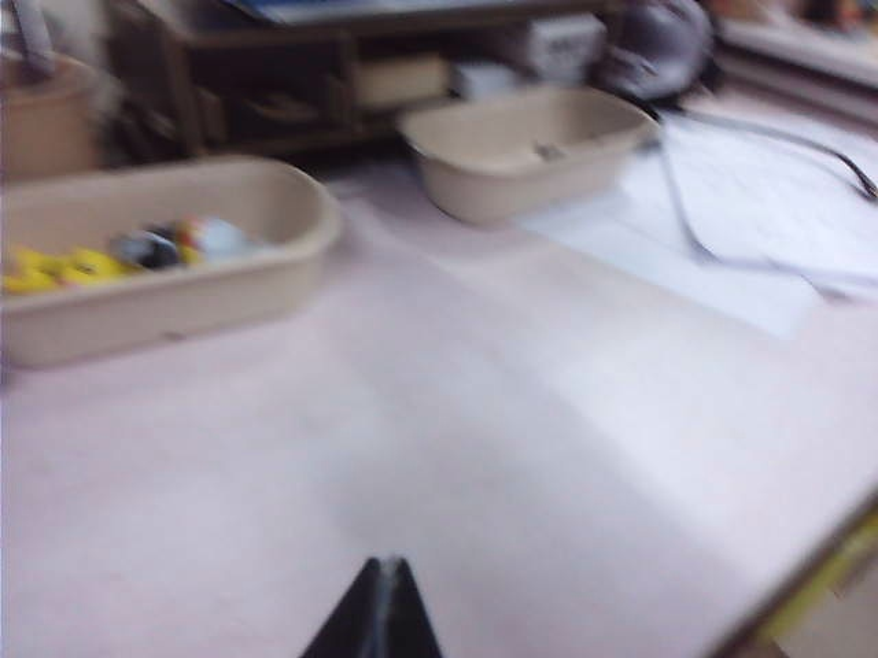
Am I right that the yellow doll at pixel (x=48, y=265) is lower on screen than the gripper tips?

No.

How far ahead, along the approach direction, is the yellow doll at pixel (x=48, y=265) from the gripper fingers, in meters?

0.222 meters.

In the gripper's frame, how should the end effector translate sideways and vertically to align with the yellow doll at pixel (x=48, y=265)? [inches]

Left 7.6 inches; down 1.7 inches.

